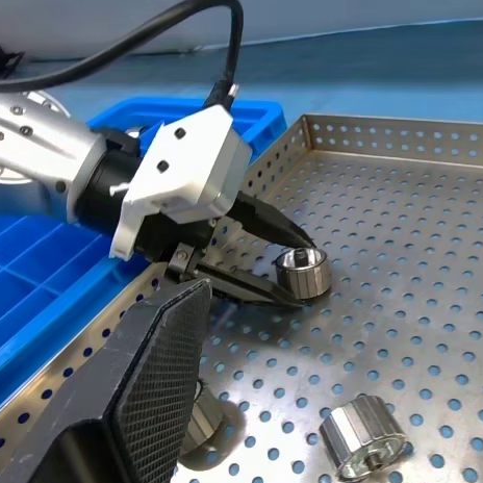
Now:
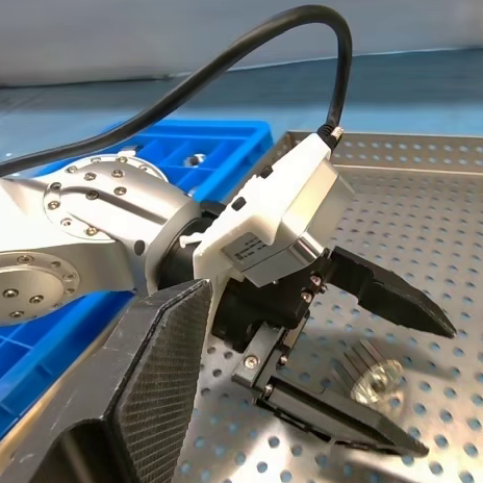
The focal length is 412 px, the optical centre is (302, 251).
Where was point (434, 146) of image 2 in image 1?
[477, 136]
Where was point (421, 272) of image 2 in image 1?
[446, 297]
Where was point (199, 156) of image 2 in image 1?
hidden
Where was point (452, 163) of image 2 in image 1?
out of view
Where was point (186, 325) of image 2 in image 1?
on the gripper
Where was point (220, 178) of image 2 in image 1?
hidden
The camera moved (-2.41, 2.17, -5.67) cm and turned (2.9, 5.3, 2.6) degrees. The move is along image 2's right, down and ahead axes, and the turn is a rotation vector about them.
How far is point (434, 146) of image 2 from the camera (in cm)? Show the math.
Match in image 1: (477, 136)
Lens distortion: small
Without the rotation = (477, 136) rotated by (-2.9, -5.3, -2.6) degrees = (427, 155)
Shift in y = 155 − 146 = 9 px, too small to triangulate
Depth ≈ 40.4 cm
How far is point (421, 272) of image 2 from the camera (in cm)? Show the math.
Match in image 1: (446, 297)
Lens distortion: small
Without the rotation = (446, 297) rotated by (-2.9, -5.3, -2.6) degrees = (408, 311)
Shift in y = 311 − 272 = 39 px
Pixels from centre = 311 − 251 = 60 px
Depth = (focal length × move down − pixels from centre × move ahead) / shift = (412 × 2.17 − 60 × (-5.67)) / 39 = (894.04 − (-340.2)) / 39 = 1234.24 / 39 = 31.6 cm
